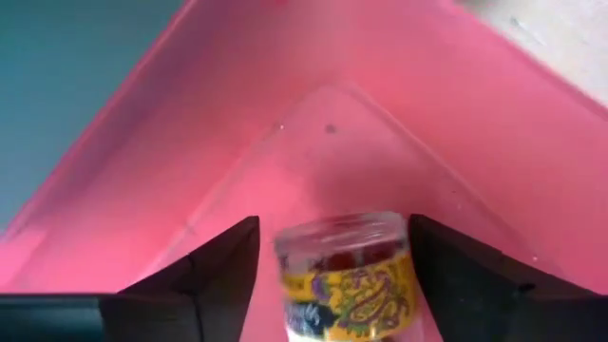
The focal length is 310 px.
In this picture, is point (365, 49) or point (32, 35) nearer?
point (365, 49)

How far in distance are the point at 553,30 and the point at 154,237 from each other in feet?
0.525

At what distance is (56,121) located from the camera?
0.132 meters

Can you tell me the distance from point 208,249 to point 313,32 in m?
0.082

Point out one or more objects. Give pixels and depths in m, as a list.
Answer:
- small jar (347, 275): 0.083 m

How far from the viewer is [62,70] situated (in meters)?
0.130

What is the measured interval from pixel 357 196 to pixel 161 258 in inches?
3.29

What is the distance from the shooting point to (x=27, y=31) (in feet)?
0.436

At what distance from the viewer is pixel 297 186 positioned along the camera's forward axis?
114 mm

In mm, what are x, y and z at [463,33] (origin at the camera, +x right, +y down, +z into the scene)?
(52, -47, 102)

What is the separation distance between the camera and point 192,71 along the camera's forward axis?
0.119 m

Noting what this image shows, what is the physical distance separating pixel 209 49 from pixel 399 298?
108 mm

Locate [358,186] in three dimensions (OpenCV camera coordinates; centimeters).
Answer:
(1.8, 0.4, 10.9)

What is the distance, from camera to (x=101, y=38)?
4.98 inches

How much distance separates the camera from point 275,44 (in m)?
0.112

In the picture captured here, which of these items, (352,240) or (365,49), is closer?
(352,240)

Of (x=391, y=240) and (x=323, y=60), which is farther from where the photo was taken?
(x=323, y=60)

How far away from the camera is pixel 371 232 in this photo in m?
0.089
